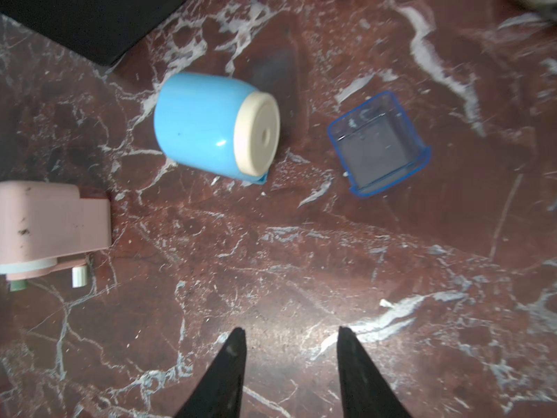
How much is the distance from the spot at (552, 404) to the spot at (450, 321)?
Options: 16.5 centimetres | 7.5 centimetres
7.5 centimetres
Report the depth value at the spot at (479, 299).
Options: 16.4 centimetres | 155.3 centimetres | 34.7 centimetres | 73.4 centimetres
16.4 centimetres
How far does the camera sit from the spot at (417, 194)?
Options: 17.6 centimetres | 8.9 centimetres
17.6 centimetres
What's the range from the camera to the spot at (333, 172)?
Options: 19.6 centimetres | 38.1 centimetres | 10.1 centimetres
19.6 centimetres
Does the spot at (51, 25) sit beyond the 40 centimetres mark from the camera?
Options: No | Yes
No
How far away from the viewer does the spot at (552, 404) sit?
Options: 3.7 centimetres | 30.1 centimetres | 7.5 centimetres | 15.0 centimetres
15.0 centimetres
